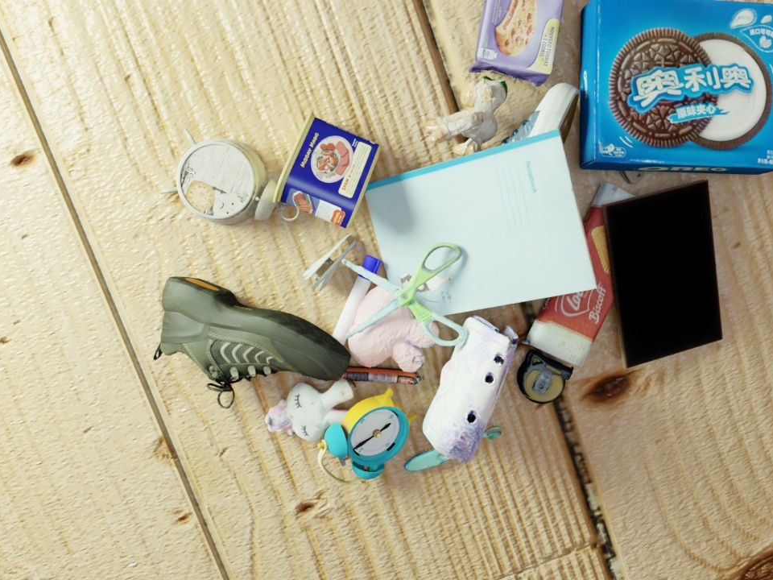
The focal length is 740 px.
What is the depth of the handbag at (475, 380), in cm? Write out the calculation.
Edge pixels: (492, 324), (443, 455)
Actual size ≈ 16.7 cm
Size in pixels = √((492 − 443)² + (455 − 324)²) = 140 px
Depth = focal length × actual size ÷ size in pixels = 740 × 16.7 ÷ 140 = 88.3 cm
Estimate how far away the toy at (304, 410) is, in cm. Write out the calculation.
Edge pixels: (268, 429), (352, 384)
Actual size ≈ 12.0 cm
Size in pixels = √((352 − 268)² + (429 − 384)²) = 95 px
Depth = focal length × actual size ÷ size in pixels = 740 × 12.0 ÷ 95 = 93.5 cm
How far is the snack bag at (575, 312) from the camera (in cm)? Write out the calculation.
Edge pixels: (631, 193), (551, 357)
Actual size ≈ 22.7 cm
Size in pixels = √((631 − 551)² + (357 − 193)²) = 182 px
Depth = focal length × actual size ÷ size in pixels = 740 × 22.7 ÷ 182 = 92.3 cm
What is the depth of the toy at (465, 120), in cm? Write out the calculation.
Edge pixels: (430, 143), (504, 80)
Actual size ≈ 11.3 cm
Size in pixels = √((504 − 430)² + (143 − 80)²) = 97 px
Depth = focal length × actual size ÷ size in pixels = 740 × 11.3 ÷ 97 = 86.2 cm
